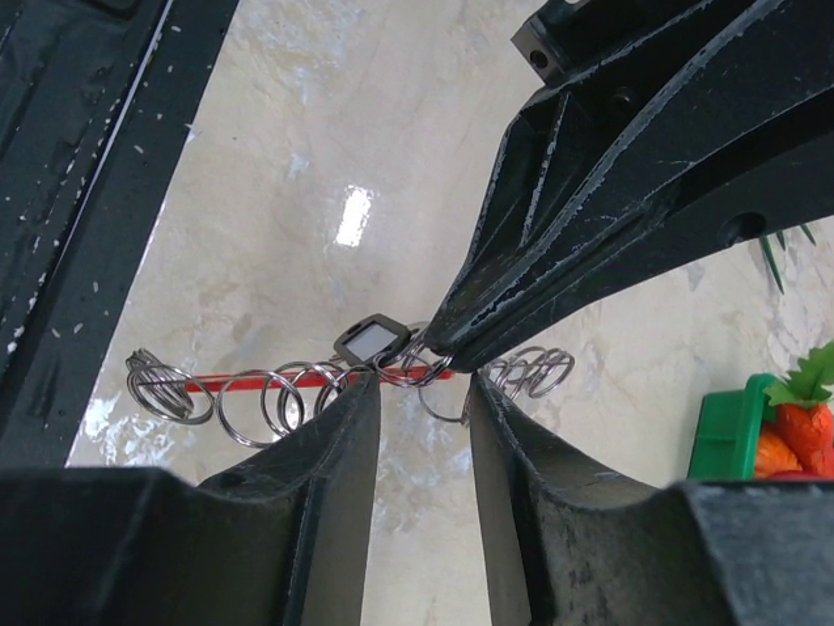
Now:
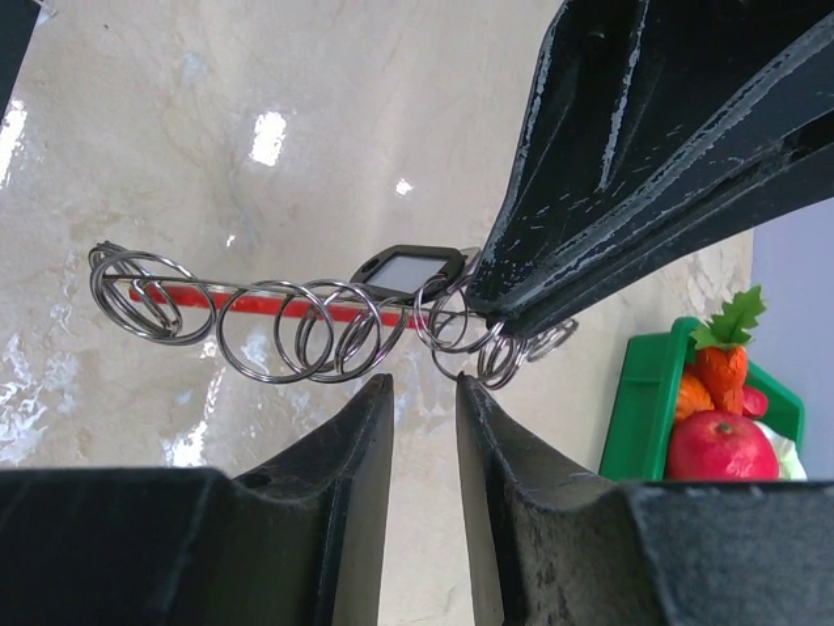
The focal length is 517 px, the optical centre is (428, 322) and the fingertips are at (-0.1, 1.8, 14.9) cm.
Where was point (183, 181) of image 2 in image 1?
[287, 255]
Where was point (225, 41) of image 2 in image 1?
[323, 141]
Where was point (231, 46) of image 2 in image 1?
[327, 145]
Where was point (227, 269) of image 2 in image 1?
[319, 327]
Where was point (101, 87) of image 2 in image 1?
[228, 184]
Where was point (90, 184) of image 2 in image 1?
[217, 260]
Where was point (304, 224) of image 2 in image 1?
[384, 288]
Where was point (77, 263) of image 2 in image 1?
[204, 323]
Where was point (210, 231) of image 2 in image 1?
[306, 296]
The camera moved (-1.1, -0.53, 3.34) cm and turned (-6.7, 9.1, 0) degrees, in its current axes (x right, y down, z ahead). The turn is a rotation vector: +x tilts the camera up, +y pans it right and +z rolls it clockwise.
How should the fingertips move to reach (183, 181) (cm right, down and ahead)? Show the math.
In image 1: (287, 255)
Lens distortion: small
Corrected for the turn = (287, 255) rotated by (6.7, -9.1, 0) degrees = (189, 186)
Disparity in x = 189 - 183 = 6 px, too small to triangulate
Estimated depth ≈ 28.3 cm
Right of the camera = (x - centre x) × depth / focal length = (183 - 428) × 28.3 / 517 = -13.4 cm
Down from the camera = (y - centre y) × depth / focal length = (181 - 322) × 28.3 / 517 = -7.7 cm
Offset = (right, down, depth) - fingertips = (-13.4, -7.7, 28.3) - (-0.1, 1.8, 14.9) = (-13.3, -9.5, 13.4) cm
Between the fingers? no
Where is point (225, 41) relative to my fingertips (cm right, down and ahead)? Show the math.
In image 1: (323, 141)
Lens distortion: small, but the point shifts too little to triangulate reliably
Estimated depth ≈ 29.9 cm
Right of the camera ≈ -11.9 cm
Down from the camera ≈ -16.5 cm
Offset = (right, down, depth) - fingertips = (-11.9, -16.5, 29.9) - (-0.1, 1.8, 14.9) = (-11.8, -18.3, 15.0) cm
Between the fingers? no
